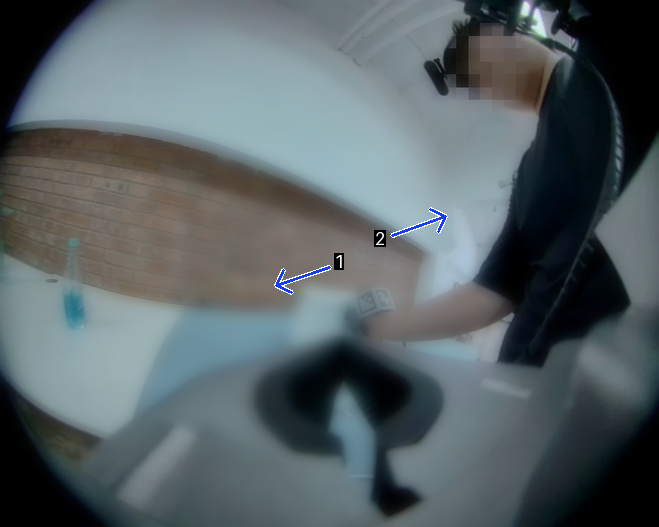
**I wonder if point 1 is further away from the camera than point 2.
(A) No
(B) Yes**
(A) No

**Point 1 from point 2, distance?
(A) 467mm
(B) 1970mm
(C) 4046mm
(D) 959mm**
(B) 1970mm

